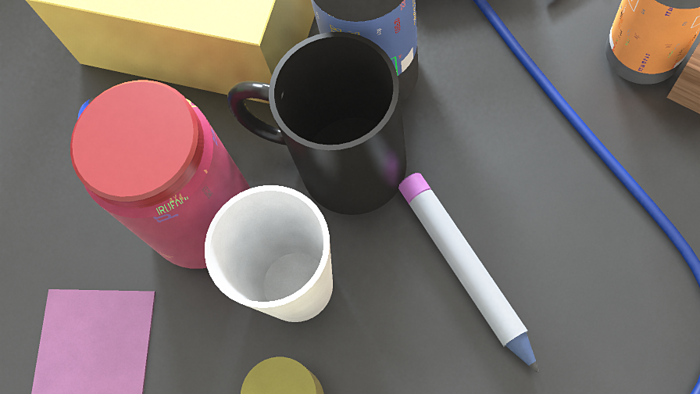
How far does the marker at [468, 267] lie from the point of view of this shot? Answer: 49.2 centimetres
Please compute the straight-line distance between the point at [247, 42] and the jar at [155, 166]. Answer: 11.3 centimetres
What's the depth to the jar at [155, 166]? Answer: 40.7 centimetres
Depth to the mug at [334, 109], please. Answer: 53.1 centimetres
